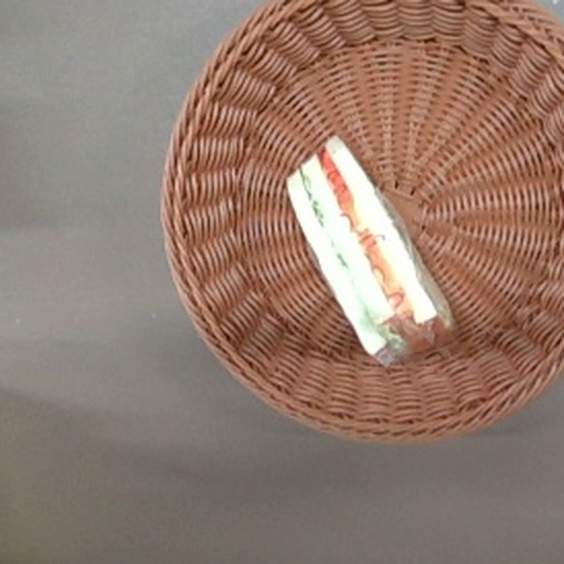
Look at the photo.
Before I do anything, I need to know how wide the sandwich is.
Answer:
5.4 cm.
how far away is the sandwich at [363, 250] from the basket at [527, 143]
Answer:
14.3 cm.
